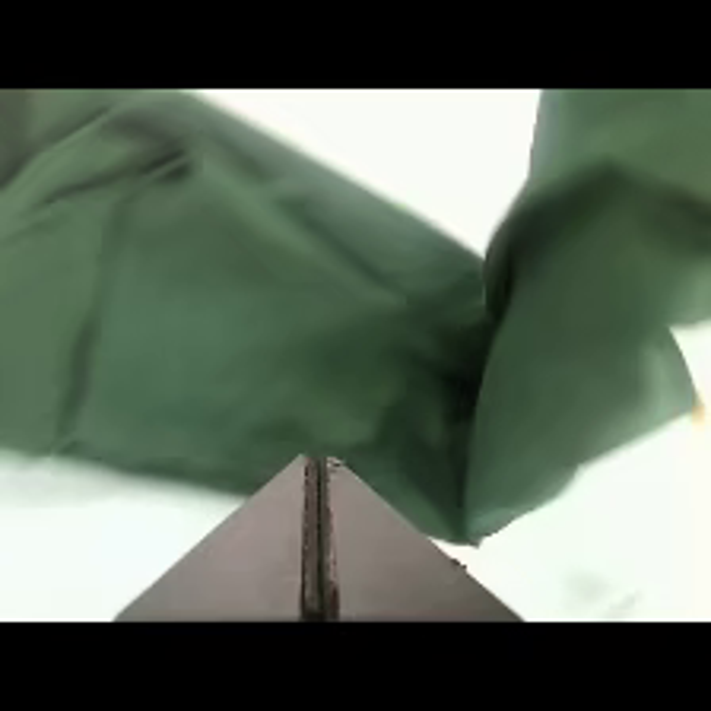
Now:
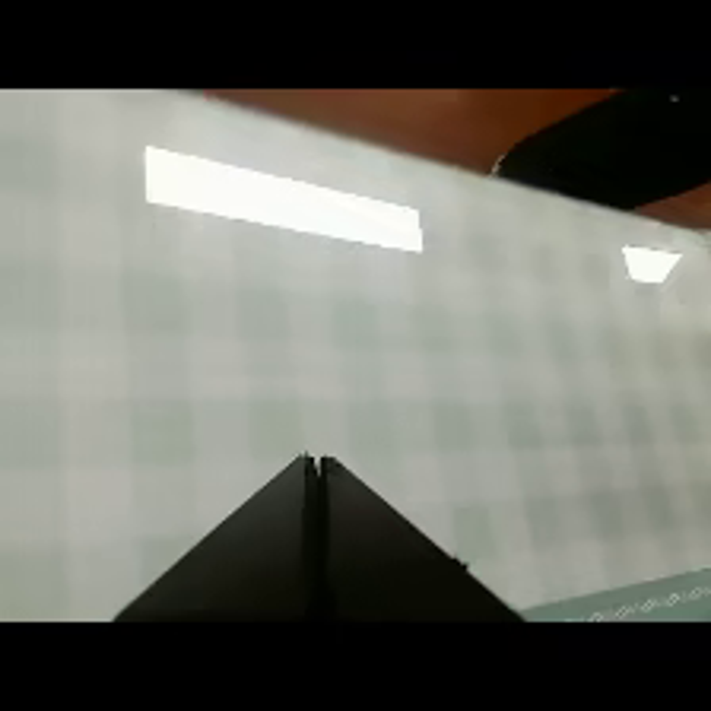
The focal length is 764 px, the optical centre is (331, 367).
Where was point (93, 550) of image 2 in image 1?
out of view
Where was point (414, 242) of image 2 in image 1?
out of view
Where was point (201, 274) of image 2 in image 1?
out of view
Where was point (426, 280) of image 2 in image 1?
out of view
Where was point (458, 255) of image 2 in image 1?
out of view
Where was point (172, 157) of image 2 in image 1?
out of view
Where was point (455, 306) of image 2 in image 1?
out of view
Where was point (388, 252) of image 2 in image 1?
out of view
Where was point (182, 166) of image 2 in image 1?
out of view
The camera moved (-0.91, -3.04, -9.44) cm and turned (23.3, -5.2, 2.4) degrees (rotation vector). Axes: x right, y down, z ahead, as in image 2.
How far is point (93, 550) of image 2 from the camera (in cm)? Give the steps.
Match in image 1: out of view, so can't triangulate
Estimated depth ≈ 41.2 cm
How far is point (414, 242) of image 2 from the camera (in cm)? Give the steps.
Match in image 1: out of view, so can't triangulate
Estimated depth ≈ 62.3 cm
